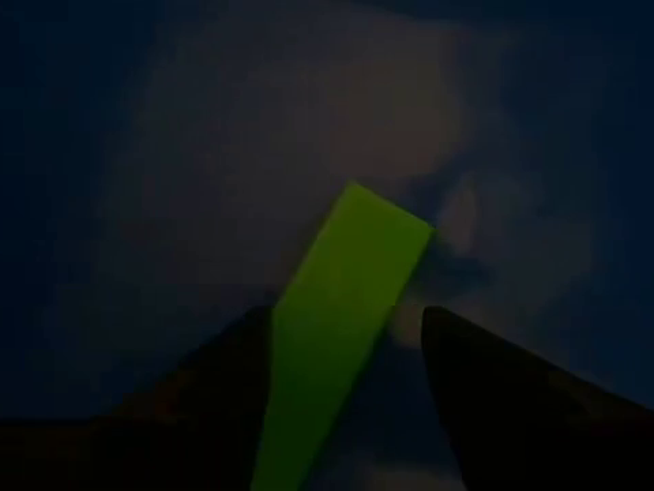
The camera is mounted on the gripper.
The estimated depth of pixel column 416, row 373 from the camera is 5.2 in.
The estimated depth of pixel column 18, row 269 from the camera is 5.0 in.
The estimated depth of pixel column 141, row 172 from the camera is 5.4 in.
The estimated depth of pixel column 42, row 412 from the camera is 4.7 in.
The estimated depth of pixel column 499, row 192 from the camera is 5.6 in.
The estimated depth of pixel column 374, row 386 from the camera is 5.1 in.
